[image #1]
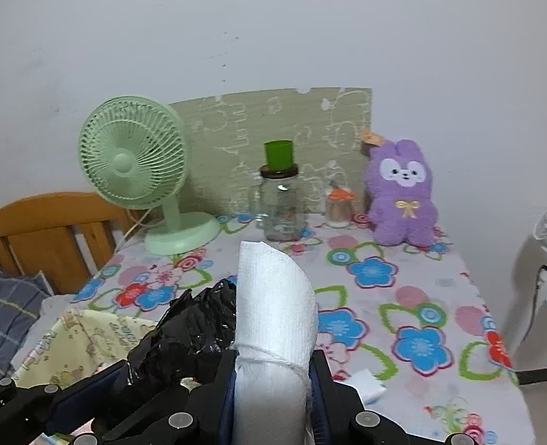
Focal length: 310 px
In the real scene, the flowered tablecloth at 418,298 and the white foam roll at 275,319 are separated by 39.8 cm, point to point.
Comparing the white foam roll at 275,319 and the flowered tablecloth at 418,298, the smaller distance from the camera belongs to the white foam roll.
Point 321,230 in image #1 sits 63.9 cm from the camera.
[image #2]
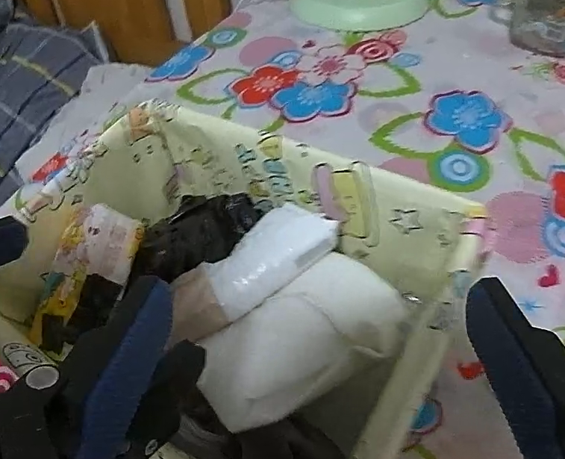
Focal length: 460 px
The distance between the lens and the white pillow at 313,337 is 17.9 cm.
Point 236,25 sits 51.8 cm from the camera.
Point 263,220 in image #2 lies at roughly 22.8 cm from the camera.
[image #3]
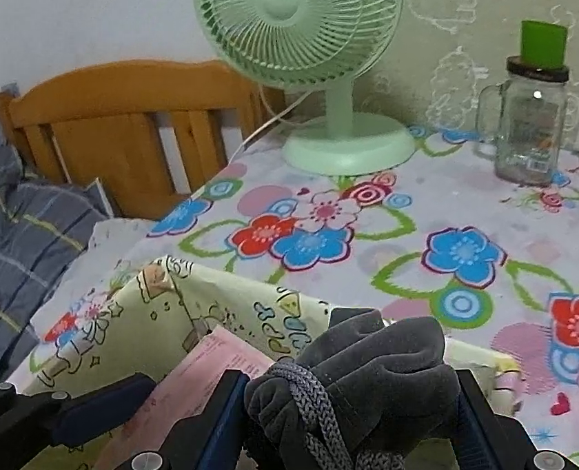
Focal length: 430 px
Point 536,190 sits 42.8 cm from the camera.
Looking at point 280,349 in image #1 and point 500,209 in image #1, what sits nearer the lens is point 280,349 in image #1.
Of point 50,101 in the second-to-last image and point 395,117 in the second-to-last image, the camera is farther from point 50,101 in the second-to-last image.
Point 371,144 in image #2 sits 35.7 cm from the camera.
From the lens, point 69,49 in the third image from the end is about 61.6 cm away.
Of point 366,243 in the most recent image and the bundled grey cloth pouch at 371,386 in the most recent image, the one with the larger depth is point 366,243 in the most recent image.
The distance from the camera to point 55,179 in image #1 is 79.4 cm.
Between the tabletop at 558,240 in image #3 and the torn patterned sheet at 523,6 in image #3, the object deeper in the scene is the torn patterned sheet.
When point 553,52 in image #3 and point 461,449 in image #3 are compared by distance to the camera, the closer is point 461,449 in image #3.
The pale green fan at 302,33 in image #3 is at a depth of 37.7 cm.
